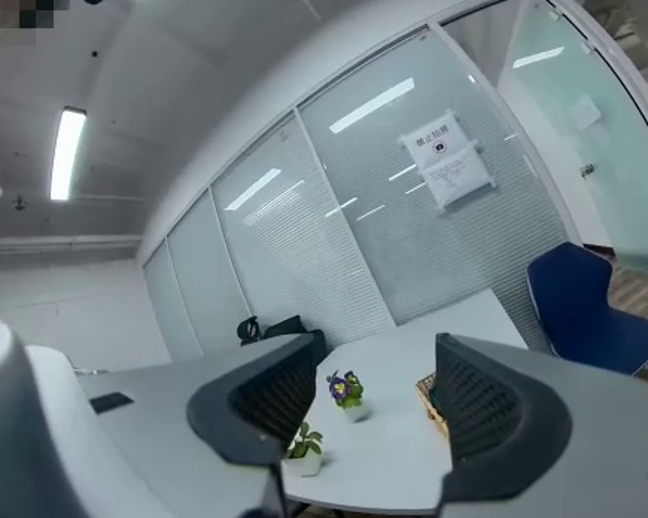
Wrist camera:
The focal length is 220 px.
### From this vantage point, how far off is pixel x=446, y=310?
About 1062 mm

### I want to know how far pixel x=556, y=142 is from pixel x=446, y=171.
About 975 mm

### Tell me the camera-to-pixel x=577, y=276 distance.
About 607 mm

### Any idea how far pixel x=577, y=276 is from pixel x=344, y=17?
About 2322 mm

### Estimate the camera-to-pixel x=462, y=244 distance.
About 1038 mm

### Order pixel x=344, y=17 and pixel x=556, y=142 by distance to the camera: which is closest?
Pixel x=556, y=142

